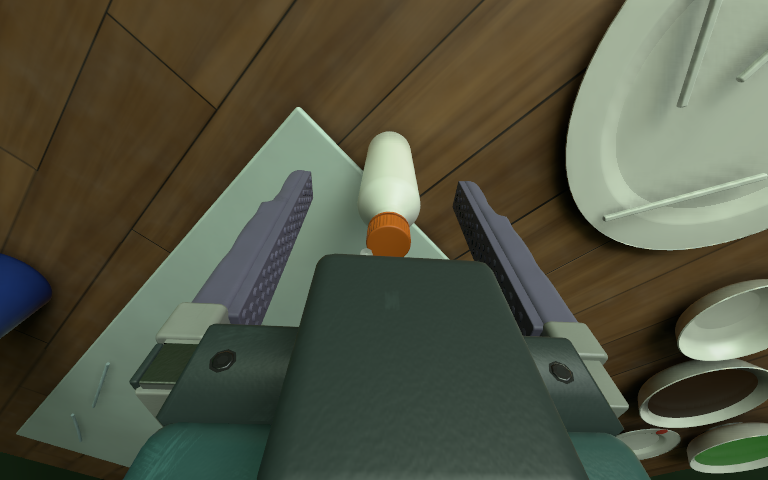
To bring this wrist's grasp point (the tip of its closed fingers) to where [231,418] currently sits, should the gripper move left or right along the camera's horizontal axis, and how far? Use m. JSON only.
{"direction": "left", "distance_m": 0.026}

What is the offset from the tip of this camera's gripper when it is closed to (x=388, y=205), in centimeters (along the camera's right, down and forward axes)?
(0.3, 0.5, 3.2)

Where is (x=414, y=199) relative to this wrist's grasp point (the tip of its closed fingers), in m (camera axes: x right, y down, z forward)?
(0.022, 0.000, 0.044)

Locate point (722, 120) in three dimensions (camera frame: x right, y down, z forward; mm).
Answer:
(347, -122, 299)

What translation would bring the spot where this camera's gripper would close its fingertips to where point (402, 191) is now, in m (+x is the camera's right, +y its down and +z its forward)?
(0.013, -0.005, 0.038)

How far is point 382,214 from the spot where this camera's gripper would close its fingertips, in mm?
23

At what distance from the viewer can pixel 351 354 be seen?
0.04 m

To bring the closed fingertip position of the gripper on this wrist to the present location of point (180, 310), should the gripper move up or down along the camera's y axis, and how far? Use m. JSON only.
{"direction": "down", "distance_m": 0.047}

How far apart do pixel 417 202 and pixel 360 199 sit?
4.2cm

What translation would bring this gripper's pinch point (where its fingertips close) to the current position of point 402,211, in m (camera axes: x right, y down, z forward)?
(0.012, 0.009, 0.035)

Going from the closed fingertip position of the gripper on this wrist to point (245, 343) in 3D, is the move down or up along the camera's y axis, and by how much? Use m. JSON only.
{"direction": "down", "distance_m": 0.050}

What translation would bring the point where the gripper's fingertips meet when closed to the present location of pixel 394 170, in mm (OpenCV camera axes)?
(8, -23, 53)

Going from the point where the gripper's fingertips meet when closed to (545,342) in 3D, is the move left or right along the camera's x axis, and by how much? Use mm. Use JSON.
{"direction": "right", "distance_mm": 36}

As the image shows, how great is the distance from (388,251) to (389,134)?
167mm

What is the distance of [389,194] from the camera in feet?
0.66

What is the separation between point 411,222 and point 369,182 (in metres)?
0.04

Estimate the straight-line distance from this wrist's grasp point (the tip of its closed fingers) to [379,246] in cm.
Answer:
3.6

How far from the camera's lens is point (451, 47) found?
0.27m

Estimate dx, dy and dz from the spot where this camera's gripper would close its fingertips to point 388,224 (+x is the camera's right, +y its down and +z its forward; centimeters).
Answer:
(0.2, 2.0, 0.8)

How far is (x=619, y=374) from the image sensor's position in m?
0.56
